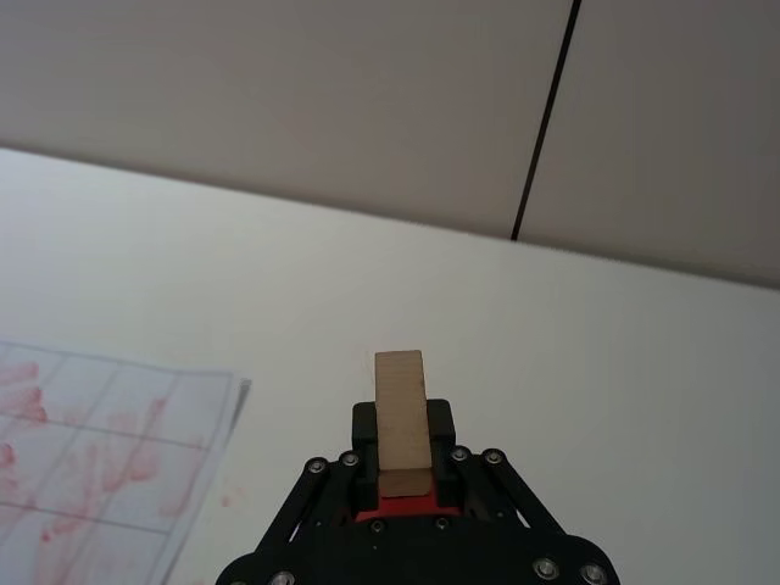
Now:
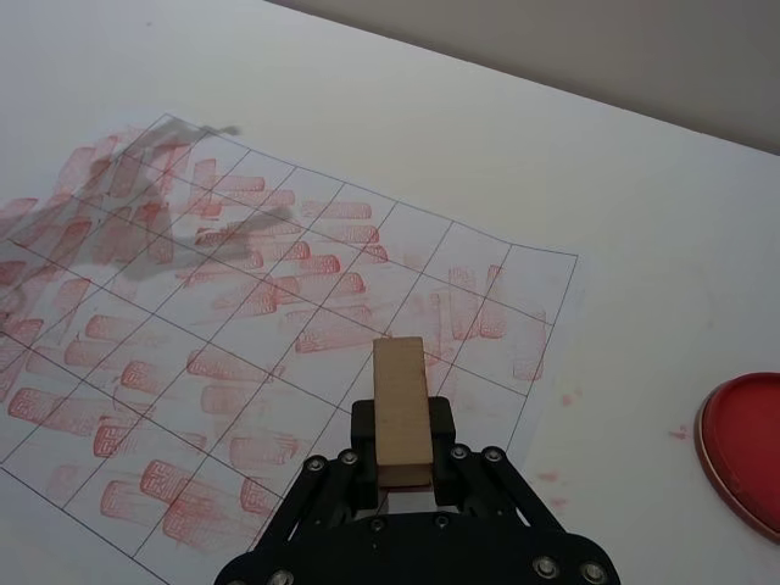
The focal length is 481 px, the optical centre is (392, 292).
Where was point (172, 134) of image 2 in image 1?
out of view
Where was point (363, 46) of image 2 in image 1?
[61, 202]
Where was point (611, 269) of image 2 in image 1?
[267, 382]
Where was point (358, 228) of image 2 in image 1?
[19, 392]
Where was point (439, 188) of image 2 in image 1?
[111, 335]
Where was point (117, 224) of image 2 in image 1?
out of view
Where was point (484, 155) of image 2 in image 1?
[162, 294]
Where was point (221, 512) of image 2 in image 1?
out of view
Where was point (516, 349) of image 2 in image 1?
[167, 482]
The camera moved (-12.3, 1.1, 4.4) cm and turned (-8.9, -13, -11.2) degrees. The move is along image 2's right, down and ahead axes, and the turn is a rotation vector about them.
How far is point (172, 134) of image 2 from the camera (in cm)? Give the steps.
Same point in image 1: out of view, so can't triangulate
Depth: about 29.4 cm
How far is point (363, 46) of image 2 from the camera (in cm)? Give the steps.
Same point in image 1: (61, 202)
Lens distortion: small
With the camera's turn undone = (61, 202) rotated by (8.9, 13, 11.2) degrees = (218, 88)
Disparity in x = 218 - 363 = -145 px
Pixels from centre = 218 - 392 = -174 px
Depth = (focal length * move right - pixels from centre * move ahead) / disparity = (481 * (-12.3) - (-174) * 4.4) / (-145) = (-5916.3 - (-765.6)) / (-145) = -5150.7 / (-145) = 35.5 cm
